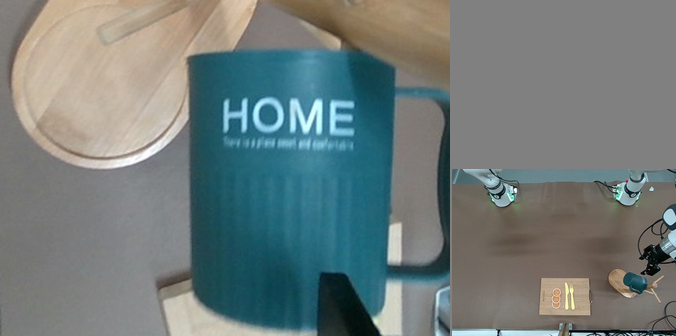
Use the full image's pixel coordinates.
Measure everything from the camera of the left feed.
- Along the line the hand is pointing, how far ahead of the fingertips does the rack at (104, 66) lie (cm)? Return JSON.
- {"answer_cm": 24.1}
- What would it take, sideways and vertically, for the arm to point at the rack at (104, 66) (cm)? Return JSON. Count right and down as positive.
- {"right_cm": -5.5, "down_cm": -6.5}
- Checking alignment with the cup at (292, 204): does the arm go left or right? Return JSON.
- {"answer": "right"}
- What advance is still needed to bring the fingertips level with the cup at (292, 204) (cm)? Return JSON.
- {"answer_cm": 2.0}
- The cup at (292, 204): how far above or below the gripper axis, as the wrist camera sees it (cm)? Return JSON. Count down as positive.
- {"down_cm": -2.5}
